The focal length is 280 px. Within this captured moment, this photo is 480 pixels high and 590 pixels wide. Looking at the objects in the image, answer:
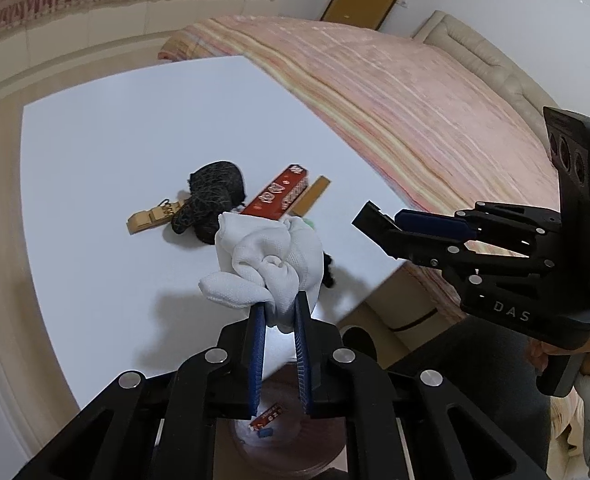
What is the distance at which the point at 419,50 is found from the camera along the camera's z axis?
139.5cm

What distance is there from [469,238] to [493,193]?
59.1 cm

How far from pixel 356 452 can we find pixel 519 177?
3.647 feet

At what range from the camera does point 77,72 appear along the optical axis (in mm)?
923

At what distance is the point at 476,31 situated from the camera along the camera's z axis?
1.46m

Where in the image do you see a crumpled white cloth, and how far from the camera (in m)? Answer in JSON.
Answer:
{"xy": [272, 259], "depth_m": 0.122}

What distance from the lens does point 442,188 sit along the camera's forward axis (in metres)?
0.51

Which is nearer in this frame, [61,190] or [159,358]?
[159,358]

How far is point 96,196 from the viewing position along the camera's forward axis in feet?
0.58

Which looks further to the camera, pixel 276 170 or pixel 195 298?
pixel 276 170

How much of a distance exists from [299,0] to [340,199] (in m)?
2.82

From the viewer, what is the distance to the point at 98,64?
1.00 m

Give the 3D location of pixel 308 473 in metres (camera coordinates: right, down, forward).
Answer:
(0.026, 0.361, 0.324)

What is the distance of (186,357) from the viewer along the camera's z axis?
5.85 inches

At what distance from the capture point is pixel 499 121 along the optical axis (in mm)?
1165

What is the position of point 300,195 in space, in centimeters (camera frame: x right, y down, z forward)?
(0.5, -3.9, 24.5)

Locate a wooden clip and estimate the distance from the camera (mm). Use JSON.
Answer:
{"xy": [151, 218], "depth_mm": 182}

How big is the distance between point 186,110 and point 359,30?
129.5 centimetres

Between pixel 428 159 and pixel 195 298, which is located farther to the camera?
pixel 428 159
